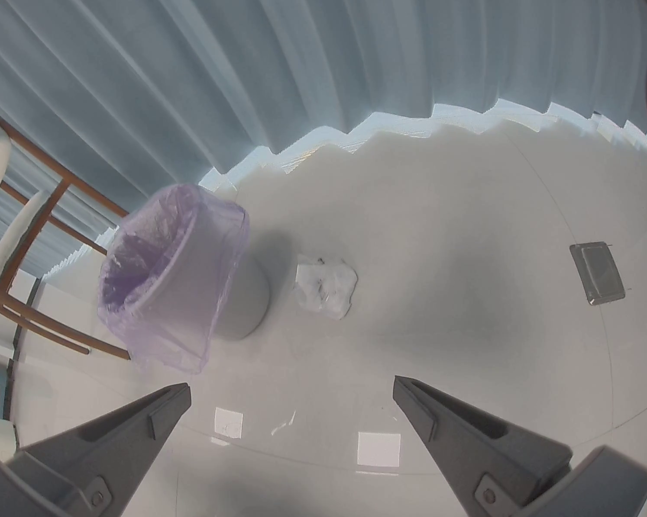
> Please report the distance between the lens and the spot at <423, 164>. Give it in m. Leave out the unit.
0.50
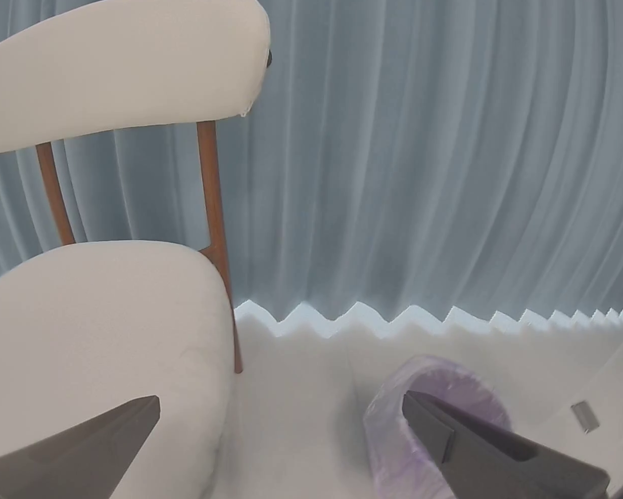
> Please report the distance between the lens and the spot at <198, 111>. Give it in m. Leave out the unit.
0.29
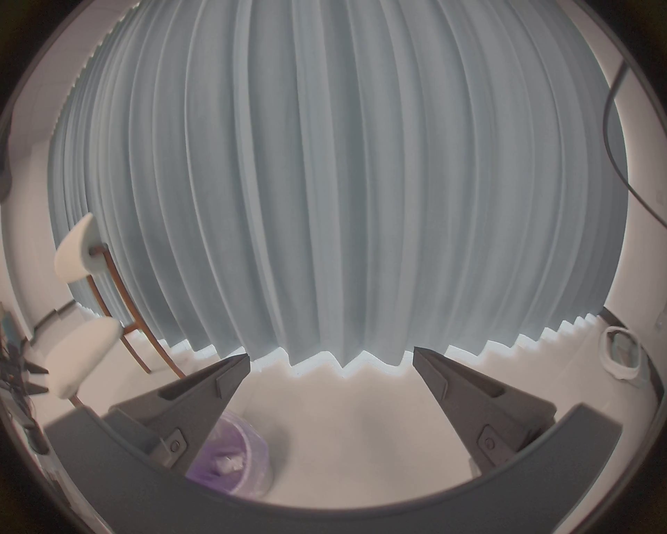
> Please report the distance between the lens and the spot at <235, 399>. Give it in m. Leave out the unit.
0.58
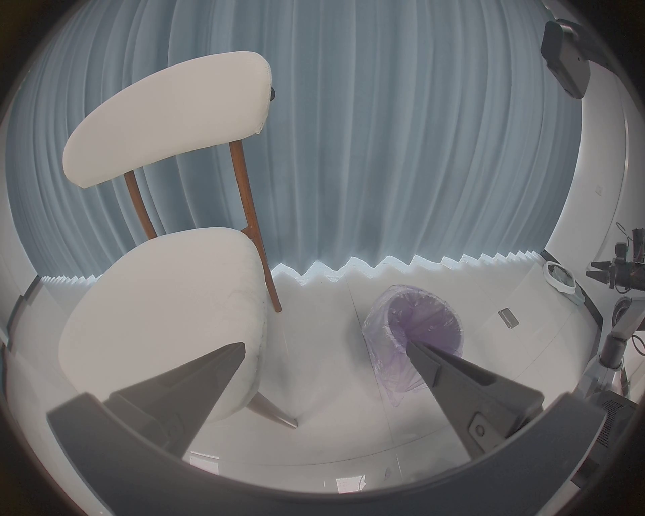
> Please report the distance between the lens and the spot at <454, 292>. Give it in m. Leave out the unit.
0.78
